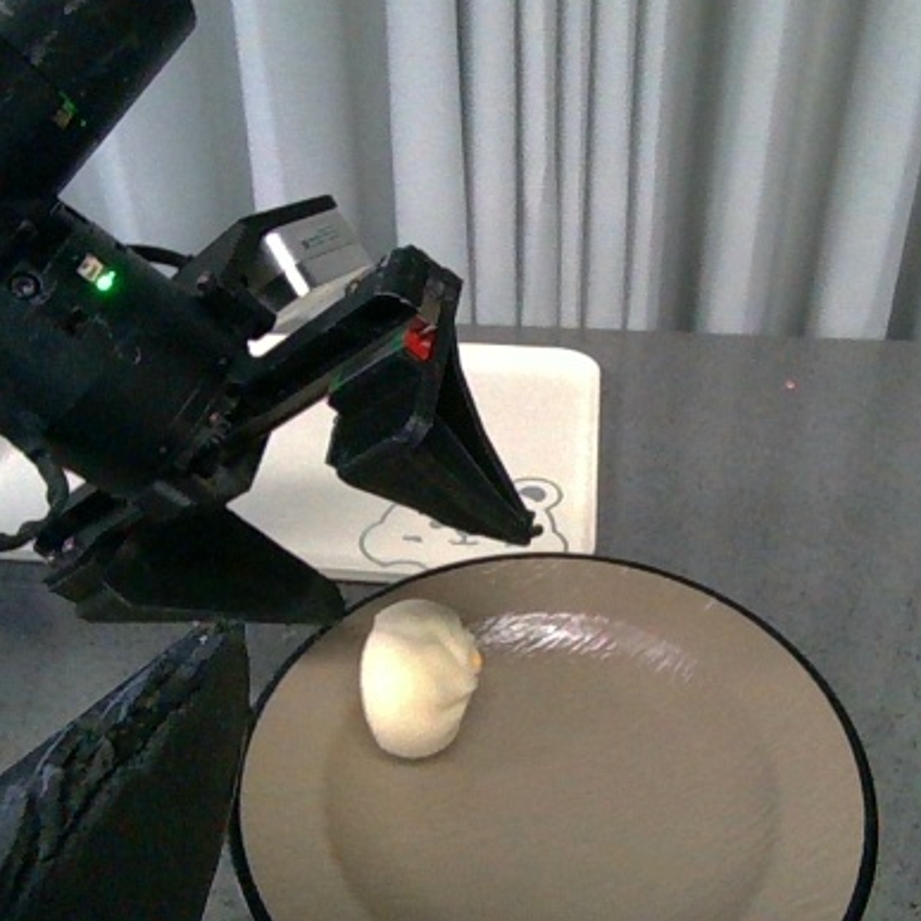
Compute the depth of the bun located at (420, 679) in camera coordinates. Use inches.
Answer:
13.8in.
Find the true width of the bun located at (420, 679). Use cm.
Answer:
4.4cm.
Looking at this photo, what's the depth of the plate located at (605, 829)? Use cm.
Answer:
34.4cm.
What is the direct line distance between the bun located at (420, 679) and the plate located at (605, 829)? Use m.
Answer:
0.087m.
